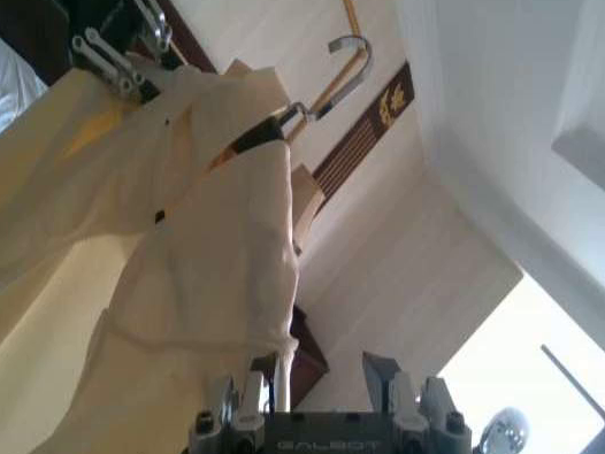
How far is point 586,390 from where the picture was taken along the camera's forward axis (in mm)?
3728

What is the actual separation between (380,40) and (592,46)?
1172 mm

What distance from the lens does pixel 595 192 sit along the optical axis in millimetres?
2273

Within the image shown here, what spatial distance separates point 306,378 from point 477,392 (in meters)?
1.97

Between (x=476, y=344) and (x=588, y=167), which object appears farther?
(x=476, y=344)

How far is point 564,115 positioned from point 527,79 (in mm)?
253

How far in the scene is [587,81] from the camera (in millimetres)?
1997

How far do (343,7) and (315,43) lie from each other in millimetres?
226

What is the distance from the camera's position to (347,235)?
358.5cm

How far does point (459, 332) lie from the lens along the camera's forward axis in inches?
128.87

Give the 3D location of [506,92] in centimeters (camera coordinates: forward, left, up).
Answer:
(246.4, -132.5, 65.4)

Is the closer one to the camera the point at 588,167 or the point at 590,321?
the point at 588,167

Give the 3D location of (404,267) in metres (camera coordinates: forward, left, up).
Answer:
(3.652, -0.989, -0.296)

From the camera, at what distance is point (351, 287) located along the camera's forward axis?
3.74 metres

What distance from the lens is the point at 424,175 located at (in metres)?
3.91

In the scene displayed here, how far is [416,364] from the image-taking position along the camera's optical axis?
326.8 centimetres

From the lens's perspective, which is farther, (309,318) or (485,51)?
(309,318)
